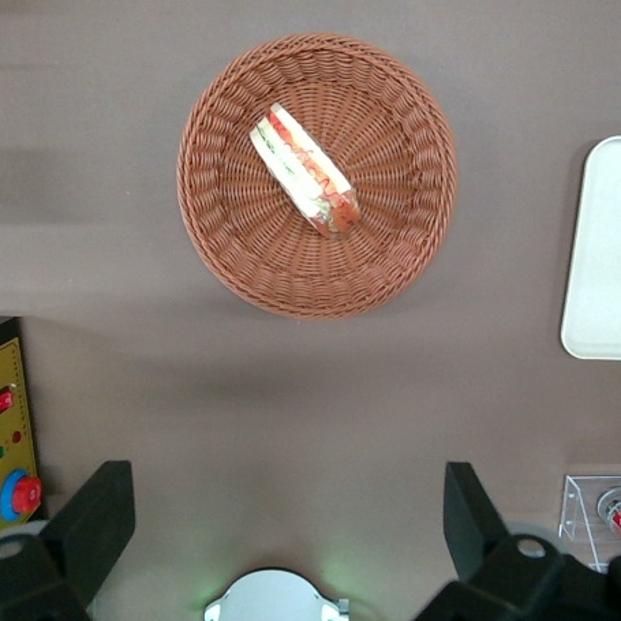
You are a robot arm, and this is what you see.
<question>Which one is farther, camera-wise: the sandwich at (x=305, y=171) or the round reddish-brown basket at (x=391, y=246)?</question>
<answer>the round reddish-brown basket</answer>
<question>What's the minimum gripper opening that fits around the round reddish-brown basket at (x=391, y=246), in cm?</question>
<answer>29.2 cm</answer>
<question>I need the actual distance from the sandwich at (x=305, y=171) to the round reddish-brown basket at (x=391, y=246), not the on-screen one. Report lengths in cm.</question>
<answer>14.8 cm</answer>
